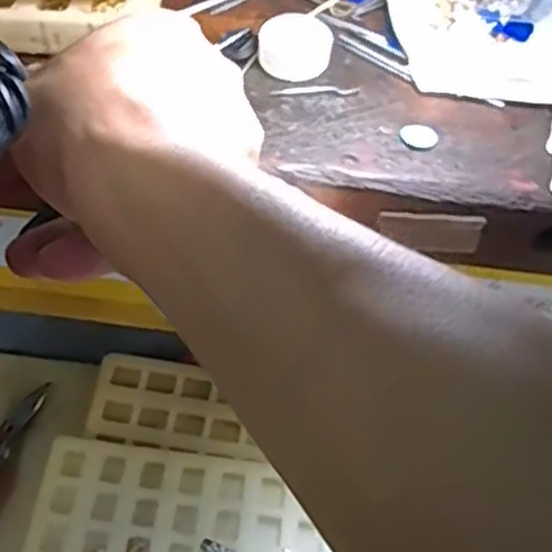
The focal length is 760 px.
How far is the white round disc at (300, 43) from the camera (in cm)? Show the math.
Opposite edges: (257, 46), (334, 46)
Real size: about 3.5 cm
Size in pixels = 334 - 257 = 77 px
Depth = focal length * real size / size in pixels = 760 * 3.5 / 77 = 34.5 cm
